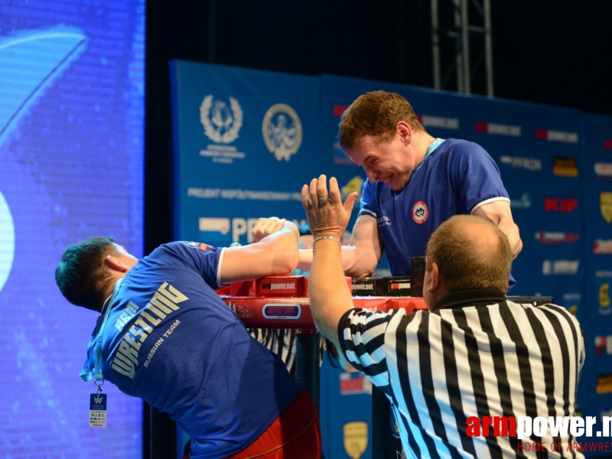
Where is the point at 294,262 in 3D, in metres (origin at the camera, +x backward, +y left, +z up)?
(-2.13, 0.03, -0.10)

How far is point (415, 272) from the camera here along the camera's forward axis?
76.4 inches

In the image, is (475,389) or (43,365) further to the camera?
(43,365)

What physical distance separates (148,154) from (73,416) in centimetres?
166

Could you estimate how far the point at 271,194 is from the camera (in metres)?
4.47

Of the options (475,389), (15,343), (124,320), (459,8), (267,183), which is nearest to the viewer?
(475,389)

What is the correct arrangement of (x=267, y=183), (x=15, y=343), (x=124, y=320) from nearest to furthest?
(x=124, y=320), (x=15, y=343), (x=267, y=183)

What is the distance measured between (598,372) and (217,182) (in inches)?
140

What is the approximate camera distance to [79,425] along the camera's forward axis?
394 centimetres

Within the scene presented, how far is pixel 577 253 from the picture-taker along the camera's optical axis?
570 cm

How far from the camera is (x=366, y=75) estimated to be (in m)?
5.51

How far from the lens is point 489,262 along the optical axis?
1.49 meters

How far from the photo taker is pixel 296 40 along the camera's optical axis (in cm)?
517

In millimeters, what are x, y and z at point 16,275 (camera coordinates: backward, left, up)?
(-3813, 1587, -254)

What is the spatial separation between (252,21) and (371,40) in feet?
3.51

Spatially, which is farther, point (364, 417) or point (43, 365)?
point (364, 417)

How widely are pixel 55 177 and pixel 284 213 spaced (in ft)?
4.66

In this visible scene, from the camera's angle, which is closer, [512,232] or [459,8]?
[512,232]

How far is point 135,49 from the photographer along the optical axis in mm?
4257

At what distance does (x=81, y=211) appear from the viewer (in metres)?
4.02

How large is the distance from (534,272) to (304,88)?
238cm

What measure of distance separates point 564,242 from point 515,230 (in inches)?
151

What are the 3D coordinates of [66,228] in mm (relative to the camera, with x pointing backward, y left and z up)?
(-3965, 1367, 7)
